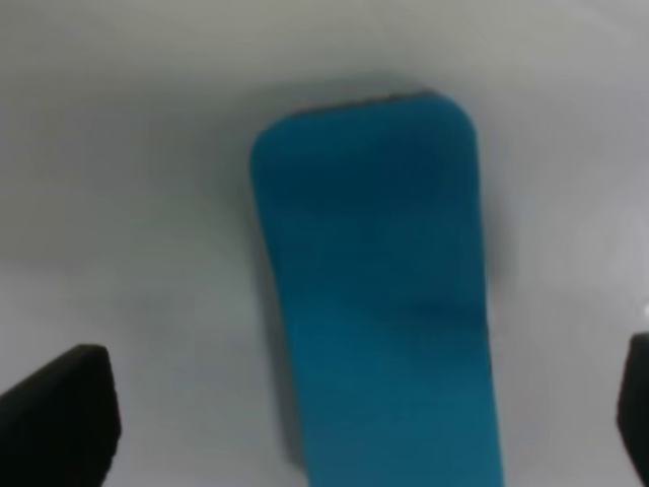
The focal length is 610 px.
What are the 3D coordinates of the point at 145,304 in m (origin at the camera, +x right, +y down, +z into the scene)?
(-0.054, 0.017, 0.182)

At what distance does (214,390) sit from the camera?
0.188 m

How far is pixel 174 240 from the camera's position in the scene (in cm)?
17.6

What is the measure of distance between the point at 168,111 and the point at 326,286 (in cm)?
6.4

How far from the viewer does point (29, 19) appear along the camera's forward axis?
0.157 metres

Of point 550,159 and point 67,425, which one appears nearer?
point 67,425

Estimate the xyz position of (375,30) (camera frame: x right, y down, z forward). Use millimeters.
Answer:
(12, -55, 158)

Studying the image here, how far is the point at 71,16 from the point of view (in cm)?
15.7

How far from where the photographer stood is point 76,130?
0.166m

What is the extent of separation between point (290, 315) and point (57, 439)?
84 mm

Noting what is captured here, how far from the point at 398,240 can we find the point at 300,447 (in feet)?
0.242

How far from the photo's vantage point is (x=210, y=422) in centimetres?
19.1

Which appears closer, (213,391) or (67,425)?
(67,425)

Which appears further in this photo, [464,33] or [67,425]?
[464,33]

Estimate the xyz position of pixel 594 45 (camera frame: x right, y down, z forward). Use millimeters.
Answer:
(68, -52, 159)

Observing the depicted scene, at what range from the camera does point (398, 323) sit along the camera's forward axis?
0.174 m

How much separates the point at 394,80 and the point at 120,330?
107 mm

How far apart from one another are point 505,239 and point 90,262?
0.118 meters

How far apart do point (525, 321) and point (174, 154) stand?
11.0 centimetres

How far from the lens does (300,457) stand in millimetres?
193

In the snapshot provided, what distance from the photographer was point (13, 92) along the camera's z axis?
0.162m
